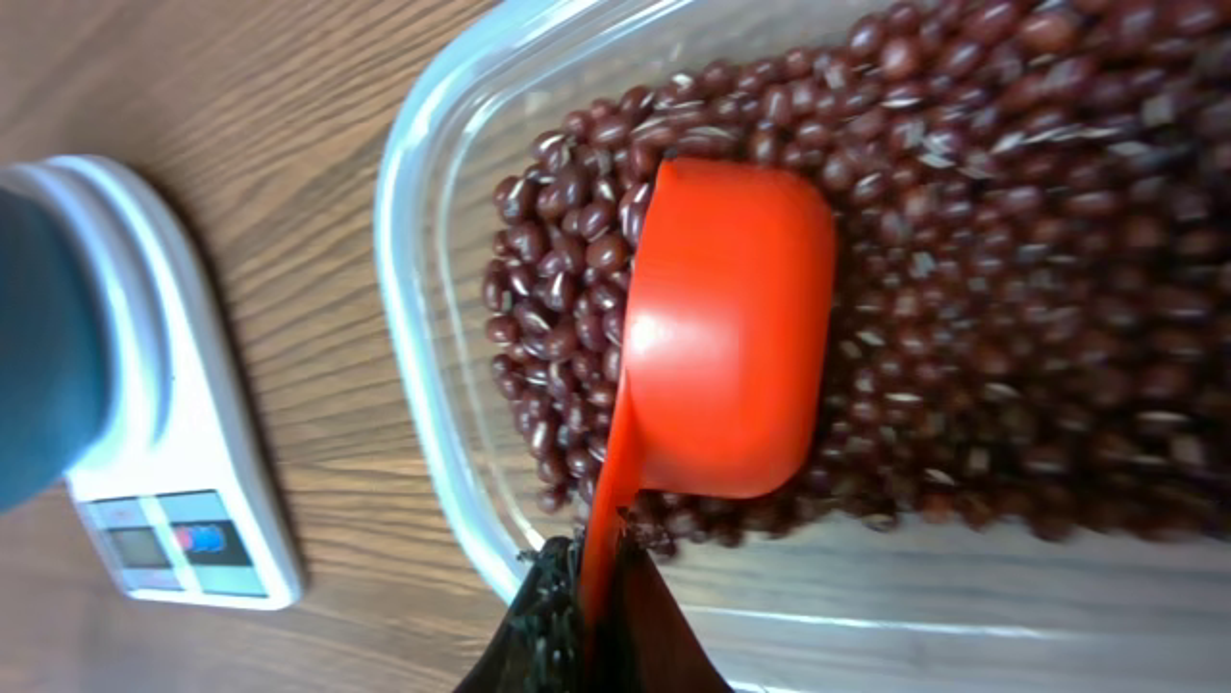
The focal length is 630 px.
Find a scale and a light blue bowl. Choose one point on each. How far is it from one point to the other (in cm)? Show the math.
Scale: at (168, 480), depth ≈ 28.5 cm
Light blue bowl: at (52, 359), depth ≈ 22.8 cm
Difference across the image ≈ 5.7 cm
Depth difference = 28.5 - 22.8 = 5.7 cm
Straight-line distance = √(difference across the image² + depth difference²) = √(5.7² + 5.7²) = 8.1 cm
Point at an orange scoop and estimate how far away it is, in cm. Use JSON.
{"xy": [733, 272], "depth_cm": 9.6}
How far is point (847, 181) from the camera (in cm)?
11.0
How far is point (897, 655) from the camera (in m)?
0.16
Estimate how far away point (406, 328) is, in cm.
11.9
